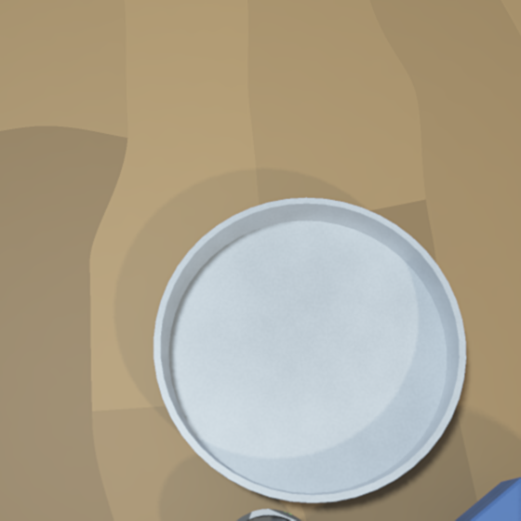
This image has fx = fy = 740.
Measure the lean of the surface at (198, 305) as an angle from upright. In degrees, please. approx. 90°
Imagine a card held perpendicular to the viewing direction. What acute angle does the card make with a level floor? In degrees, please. approx. 21°
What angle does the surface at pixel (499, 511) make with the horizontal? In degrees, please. approx. 0°
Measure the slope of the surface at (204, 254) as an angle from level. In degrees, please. approx. 84°
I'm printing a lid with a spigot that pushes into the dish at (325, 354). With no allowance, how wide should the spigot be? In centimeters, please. approx. 10 cm
